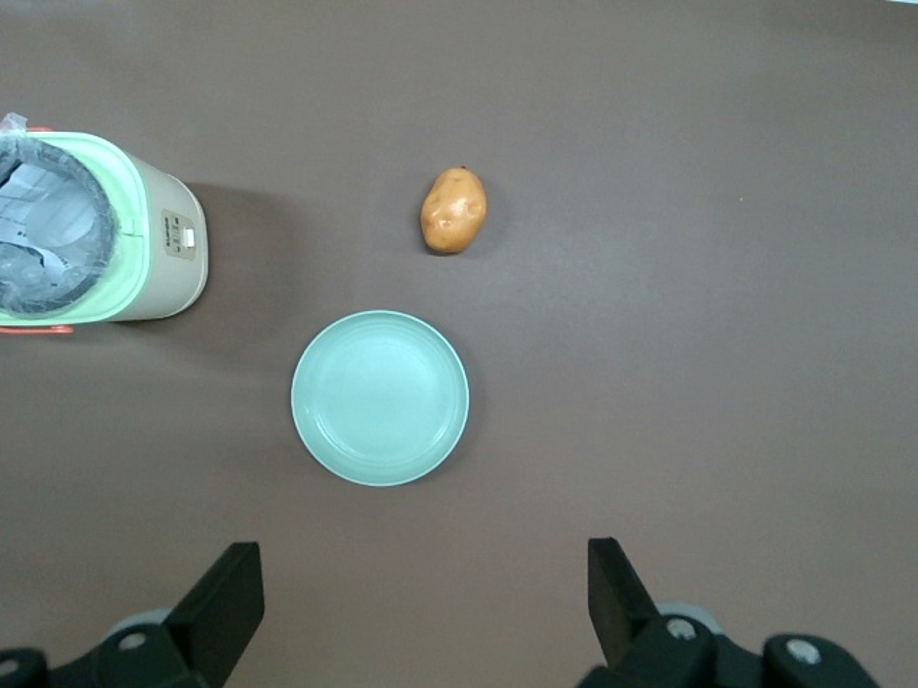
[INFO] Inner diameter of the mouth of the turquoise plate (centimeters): 18.5 centimeters
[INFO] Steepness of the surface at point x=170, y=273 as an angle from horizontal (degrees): 85°
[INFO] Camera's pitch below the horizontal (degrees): 87°
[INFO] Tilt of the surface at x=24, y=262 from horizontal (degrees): 16°
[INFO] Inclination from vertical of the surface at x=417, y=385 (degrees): 89°
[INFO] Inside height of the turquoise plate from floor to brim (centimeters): 1.4 centimeters
